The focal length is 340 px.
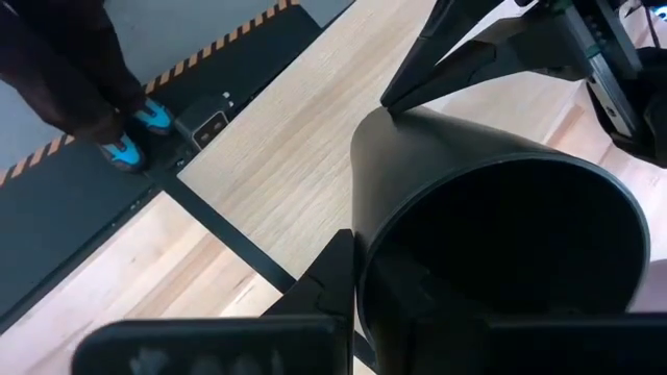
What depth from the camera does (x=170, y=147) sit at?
1.178 m

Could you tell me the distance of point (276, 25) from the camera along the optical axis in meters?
1.376

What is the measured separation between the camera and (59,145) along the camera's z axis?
44.57 inches

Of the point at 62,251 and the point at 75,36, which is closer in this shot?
the point at 75,36

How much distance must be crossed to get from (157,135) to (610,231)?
4.284ft

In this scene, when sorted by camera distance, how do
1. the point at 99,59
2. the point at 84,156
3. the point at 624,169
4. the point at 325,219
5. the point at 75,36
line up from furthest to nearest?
the point at 84,156 → the point at 99,59 → the point at 75,36 → the point at 624,169 → the point at 325,219

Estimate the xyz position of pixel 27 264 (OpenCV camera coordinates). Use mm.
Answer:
(-932, 236, 1026)

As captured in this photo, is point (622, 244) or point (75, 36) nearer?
point (622, 244)

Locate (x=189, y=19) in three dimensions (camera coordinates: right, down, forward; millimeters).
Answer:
(-573, -672, 1347)

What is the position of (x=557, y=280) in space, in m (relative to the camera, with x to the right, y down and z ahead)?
(0.074, 0.031, 0.110)

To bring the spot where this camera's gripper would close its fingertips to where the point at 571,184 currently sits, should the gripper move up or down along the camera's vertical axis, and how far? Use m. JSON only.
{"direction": "up", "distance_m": 0.019}

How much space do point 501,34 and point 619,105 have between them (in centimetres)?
6.3

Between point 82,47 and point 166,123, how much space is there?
0.362 meters

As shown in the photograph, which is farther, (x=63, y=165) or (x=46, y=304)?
(x=63, y=165)

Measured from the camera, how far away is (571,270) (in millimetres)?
107

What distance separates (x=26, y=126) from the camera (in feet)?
3.772

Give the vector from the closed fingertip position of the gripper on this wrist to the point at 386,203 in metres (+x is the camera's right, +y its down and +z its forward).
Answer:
(0.003, -0.014, -0.021)

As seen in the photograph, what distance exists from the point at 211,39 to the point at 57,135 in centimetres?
64.7

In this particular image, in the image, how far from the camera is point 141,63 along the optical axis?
1.275 meters

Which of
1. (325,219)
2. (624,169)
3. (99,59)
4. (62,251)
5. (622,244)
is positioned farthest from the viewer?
(62,251)

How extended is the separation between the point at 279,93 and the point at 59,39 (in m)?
0.824

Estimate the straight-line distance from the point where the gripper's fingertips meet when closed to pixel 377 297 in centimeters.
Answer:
2.7

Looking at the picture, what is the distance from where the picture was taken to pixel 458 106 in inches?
10.82

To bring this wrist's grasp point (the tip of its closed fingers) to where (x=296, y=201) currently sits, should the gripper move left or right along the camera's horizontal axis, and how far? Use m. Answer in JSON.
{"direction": "left", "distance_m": 0.036}

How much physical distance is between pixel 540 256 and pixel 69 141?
4.639 feet

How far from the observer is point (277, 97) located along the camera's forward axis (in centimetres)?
25.7

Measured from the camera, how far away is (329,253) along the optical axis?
85 millimetres
